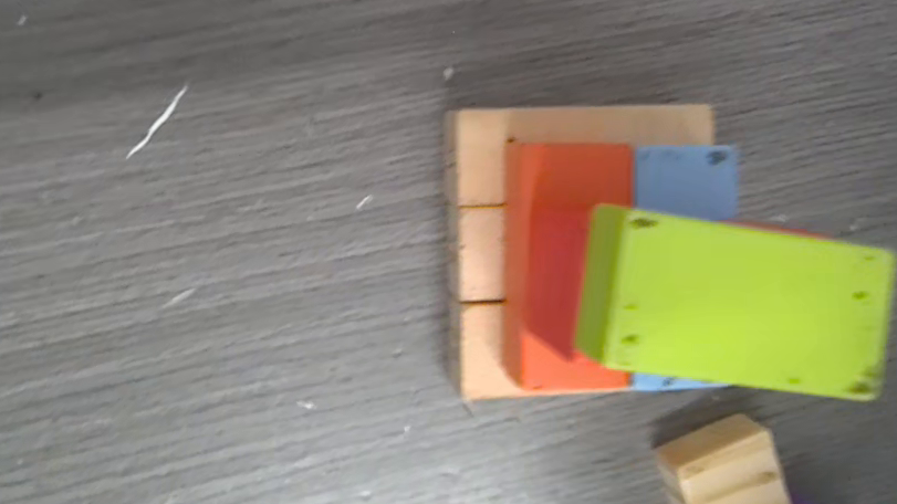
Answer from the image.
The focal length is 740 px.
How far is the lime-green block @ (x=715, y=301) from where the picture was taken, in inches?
Its depth is about 5.8 in.
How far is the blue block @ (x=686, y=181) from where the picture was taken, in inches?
Its depth is about 7.6 in.
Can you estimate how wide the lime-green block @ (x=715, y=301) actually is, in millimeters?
It measures about 29 mm.
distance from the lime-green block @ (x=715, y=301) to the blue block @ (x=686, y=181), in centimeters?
Around 5.4 cm.
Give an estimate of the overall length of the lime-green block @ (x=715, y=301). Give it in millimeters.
Estimated 63 mm.
